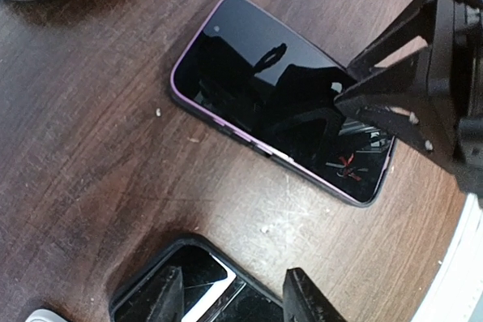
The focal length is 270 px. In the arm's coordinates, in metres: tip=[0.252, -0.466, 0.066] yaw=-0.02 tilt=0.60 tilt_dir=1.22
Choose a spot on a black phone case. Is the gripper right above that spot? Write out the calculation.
Black phone case: pixel (188, 240)
Going straight down, the gripper lands at: (217, 254)
Offset right in the image ≈ -0.014 m
Offset up in the image ≈ 0.008 m
Image right, in the arm's axes = (cos(yaw), sin(yaw)) = (cos(-0.02), sin(-0.02)) = (1.000, -0.020)
Image up, in the arm's axes = (-sin(yaw), cos(yaw)) = (0.020, 1.000)
Move = offset right × image right + offset up × image up = -0.014 × (1.000, -0.020) + 0.008 × (0.020, 1.000) = (-0.014, 0.008) m
Goal = tip + move = (0.252, -0.466) + (-0.014, 0.008) = (0.238, -0.458) m
Length of the move = √((-0.014)² + 0.008²) = 0.016 m
Lined up (within 0.02 m)? 0.016 < 0.02, so yes
